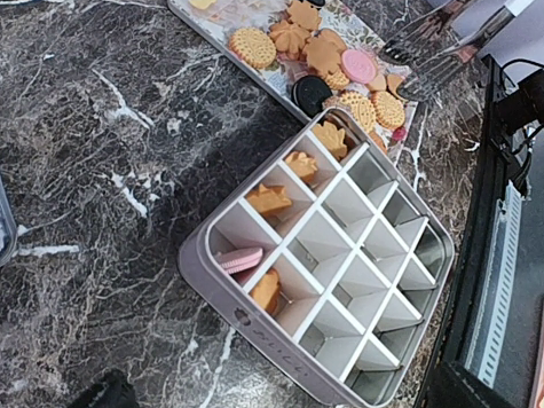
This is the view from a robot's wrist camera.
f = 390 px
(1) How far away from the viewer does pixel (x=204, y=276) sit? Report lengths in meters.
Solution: The camera is 0.241 m from pixel (x=204, y=276).
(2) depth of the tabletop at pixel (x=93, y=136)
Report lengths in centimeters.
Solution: 26.7 cm, roughly.
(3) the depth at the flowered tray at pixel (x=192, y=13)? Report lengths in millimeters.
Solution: About 336 mm.
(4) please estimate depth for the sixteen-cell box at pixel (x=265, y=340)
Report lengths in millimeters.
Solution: About 258 mm.
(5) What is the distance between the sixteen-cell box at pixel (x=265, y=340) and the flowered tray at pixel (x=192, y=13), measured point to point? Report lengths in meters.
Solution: Around 0.292 m, point to point.
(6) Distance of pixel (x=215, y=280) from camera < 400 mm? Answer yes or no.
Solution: Yes.
